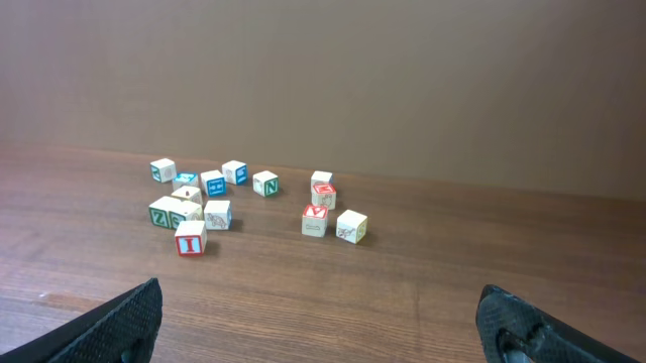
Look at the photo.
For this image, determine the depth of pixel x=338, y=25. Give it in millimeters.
520

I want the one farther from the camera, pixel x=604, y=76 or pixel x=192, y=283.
pixel x=604, y=76

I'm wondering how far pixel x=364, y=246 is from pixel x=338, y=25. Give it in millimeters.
348

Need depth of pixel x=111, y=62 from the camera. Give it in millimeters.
598

